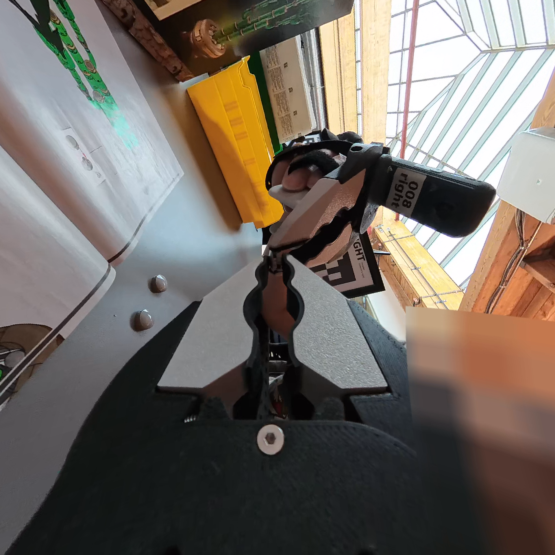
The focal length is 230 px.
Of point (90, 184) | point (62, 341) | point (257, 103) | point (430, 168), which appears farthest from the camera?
point (257, 103)

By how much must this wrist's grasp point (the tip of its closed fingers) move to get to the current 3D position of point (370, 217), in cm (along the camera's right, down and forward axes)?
(9.4, -4.6, 8.0)

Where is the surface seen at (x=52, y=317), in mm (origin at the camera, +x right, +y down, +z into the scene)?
(-114, 20, 118)

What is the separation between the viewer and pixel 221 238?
399 millimetres

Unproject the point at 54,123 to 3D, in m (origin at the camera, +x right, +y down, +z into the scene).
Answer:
(-0.135, -0.093, 0.141)

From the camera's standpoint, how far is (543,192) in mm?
1712

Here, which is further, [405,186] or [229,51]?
[229,51]

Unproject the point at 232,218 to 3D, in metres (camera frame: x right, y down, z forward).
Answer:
(-0.094, -0.124, 0.488)

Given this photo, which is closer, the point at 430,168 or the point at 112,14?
the point at 430,168

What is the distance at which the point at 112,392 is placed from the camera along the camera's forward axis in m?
0.064

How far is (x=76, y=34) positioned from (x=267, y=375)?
1.494ft

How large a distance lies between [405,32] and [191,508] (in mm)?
7759

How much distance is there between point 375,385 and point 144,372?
2.61 inches

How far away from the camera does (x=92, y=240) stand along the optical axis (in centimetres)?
15.5

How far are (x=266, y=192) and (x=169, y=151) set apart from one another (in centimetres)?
24.2

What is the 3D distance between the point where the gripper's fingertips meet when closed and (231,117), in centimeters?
37.3

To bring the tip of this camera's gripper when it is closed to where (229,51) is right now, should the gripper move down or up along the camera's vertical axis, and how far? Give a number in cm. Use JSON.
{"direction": "up", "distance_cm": 29.9}

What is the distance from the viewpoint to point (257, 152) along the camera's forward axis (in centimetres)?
44.5

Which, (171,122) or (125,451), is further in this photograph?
(171,122)

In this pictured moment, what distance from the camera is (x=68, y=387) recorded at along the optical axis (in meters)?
0.124

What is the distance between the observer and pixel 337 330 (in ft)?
0.267

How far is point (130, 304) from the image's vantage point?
17.6 cm

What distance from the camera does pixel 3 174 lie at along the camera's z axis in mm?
111

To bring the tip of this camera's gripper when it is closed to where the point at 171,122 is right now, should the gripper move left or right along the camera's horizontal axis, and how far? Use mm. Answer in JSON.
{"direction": "left", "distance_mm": 138}

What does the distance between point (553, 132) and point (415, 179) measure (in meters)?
2.513

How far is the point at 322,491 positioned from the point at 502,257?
3.730m

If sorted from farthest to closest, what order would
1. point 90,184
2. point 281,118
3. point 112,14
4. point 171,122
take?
point 281,118 → point 171,122 → point 112,14 → point 90,184
